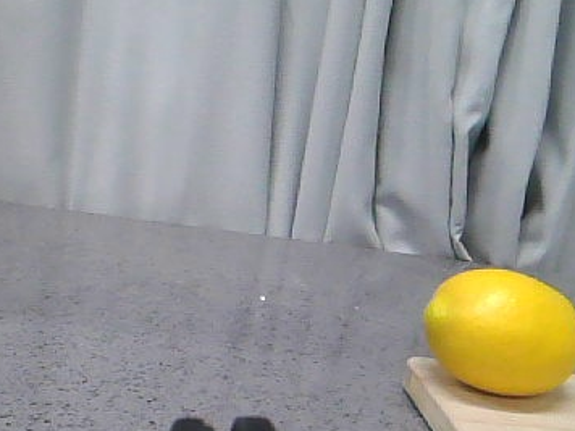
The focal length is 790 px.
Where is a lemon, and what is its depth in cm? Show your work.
Position in the image: (501, 328)
Edge pixels: (485, 389), (524, 274)
Apparent span = sqrt((524 - 485)^2 + (389 - 274)^2) = 121 px
True span: about 6.2 cm
Distance from the camera = focal length * true span / apparent span = 790 * 6.2 / 121 = 40.5 cm
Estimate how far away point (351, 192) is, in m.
0.768
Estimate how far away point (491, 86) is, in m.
0.731
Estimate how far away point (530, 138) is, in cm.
74.9
